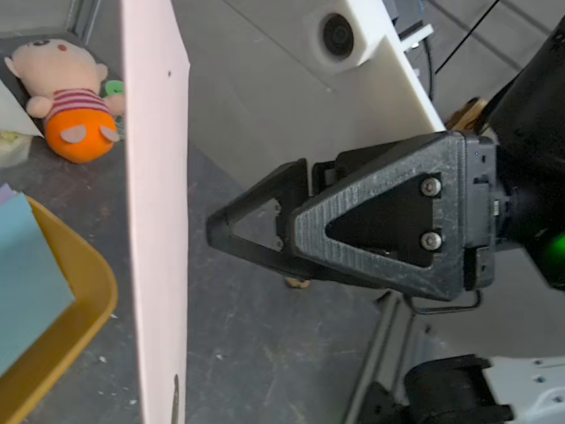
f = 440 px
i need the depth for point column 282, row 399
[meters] Around 0.492 m.
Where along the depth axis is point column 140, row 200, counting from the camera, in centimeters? Around 6.7 cm.
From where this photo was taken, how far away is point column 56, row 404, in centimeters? Around 32.4 cm.
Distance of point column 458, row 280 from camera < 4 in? No.
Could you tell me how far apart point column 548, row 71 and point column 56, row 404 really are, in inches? Around 14.9 in.
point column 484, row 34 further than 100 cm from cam No.
